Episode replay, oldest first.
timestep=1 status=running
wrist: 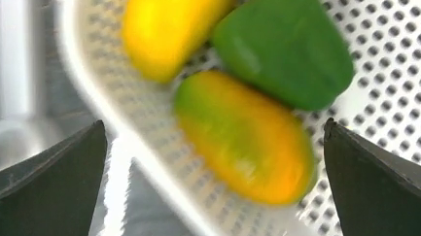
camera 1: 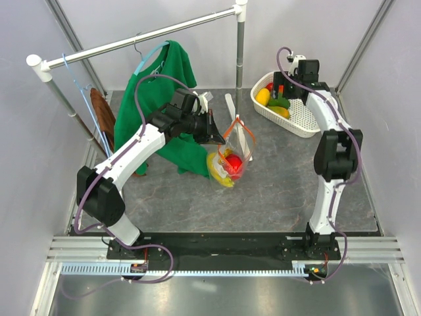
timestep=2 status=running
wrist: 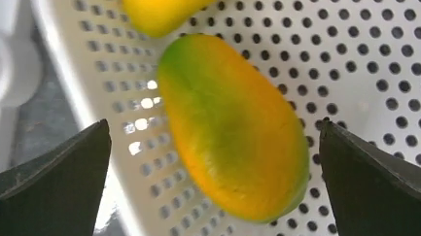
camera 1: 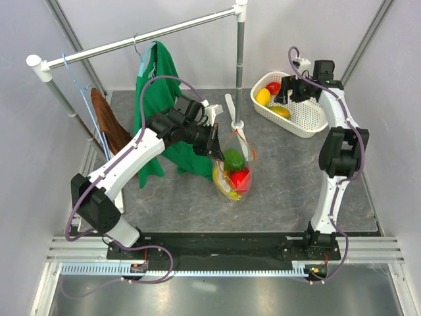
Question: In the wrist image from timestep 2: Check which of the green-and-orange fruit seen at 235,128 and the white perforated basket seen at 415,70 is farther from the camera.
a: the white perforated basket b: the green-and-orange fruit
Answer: a

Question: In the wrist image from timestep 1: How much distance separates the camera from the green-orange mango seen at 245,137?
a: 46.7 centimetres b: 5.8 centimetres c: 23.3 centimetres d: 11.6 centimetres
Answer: c

